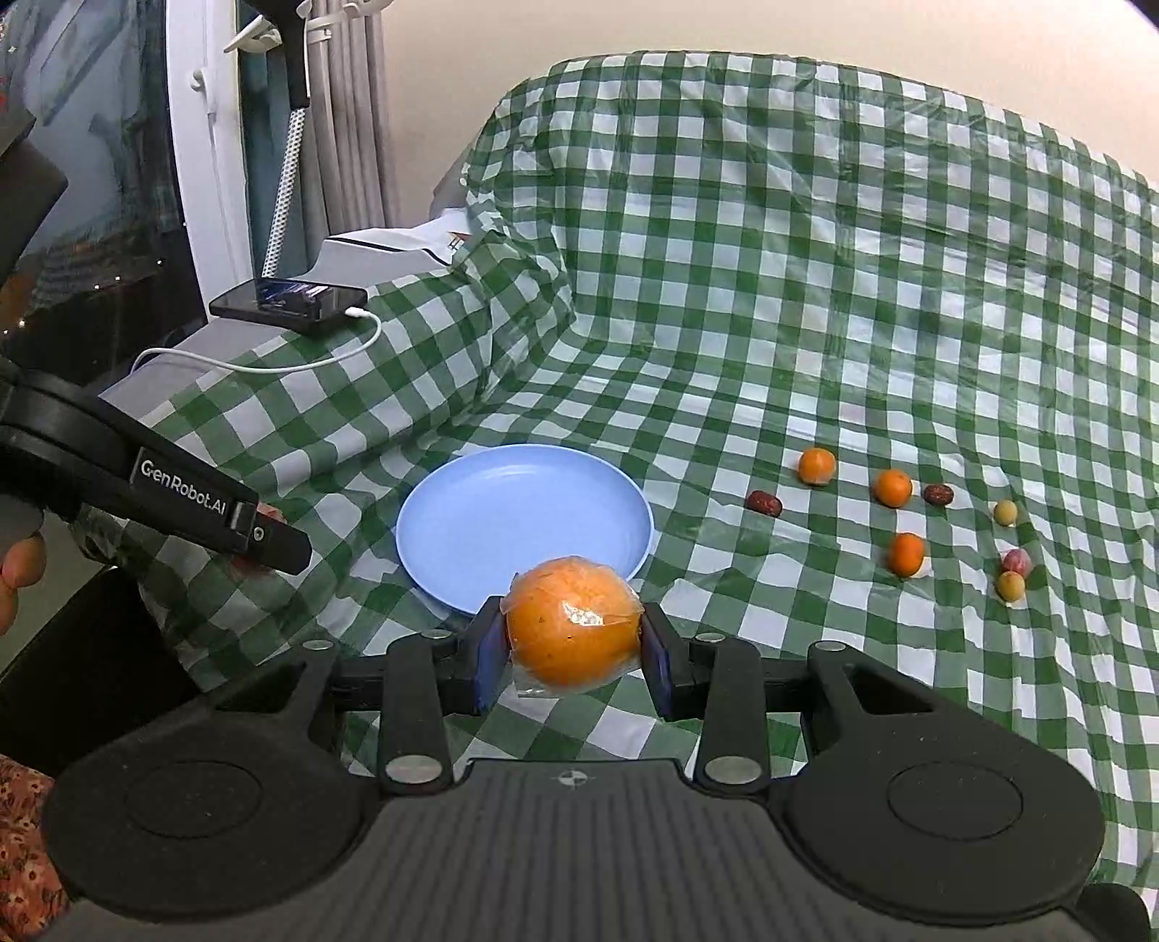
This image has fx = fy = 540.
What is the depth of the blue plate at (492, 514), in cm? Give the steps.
Physical size ~ 20.0 cm
Opposite edges: (397, 549), (643, 494)
Size in pixels = sqrt((643 - 397)**2 + (549 - 494)**2) = 252 px
Distance from the camera = focal length * physical size / size in pixels = 540 * 20.0 / 252 = 42.9 cm
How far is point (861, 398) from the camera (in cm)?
58.5
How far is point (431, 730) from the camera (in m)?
0.065
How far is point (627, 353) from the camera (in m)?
0.681
